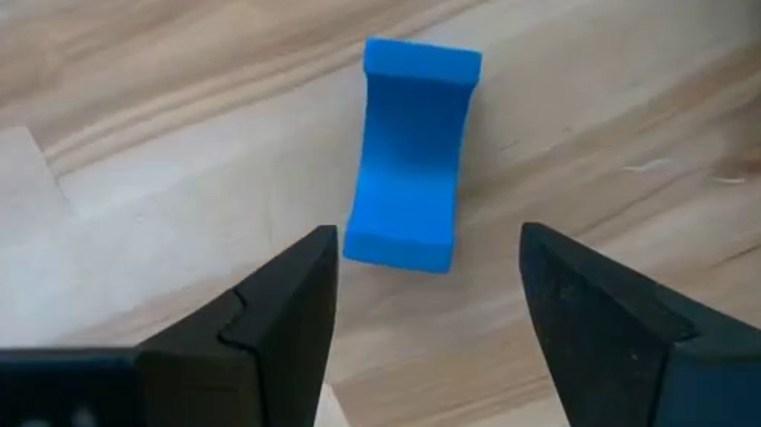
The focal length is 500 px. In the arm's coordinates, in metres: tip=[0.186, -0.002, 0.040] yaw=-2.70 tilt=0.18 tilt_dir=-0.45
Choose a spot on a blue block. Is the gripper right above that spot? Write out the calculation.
Blue block: pixel (412, 155)
Spot straight below the gripper: (436, 199)
Offset right in the image ≈ -0.007 m
Offset up in the image ≈ 0.012 m
Image right, in the arm's axes = (cos(yaw), sin(yaw)) = (cos(-2.70), sin(-2.70)) = (-0.904, -0.427)
Image up, in the arm's axes = (-sin(yaw), cos(yaw)) = (0.427, -0.904)
Move = offset right * image right + offset up * image up = -0.007 * (-0.904, -0.427) + 0.012 * (0.427, -0.904) = (0.011, -0.008) m
Goal = tip + move = (0.186, -0.002) + (0.011, -0.008) = (0.197, -0.010) m
Distance to move = sqrt(0.011^2 + (-0.008)^2) = 0.014 m
Lined up (within 0.02 m)? 0.014 < 0.02, so yes
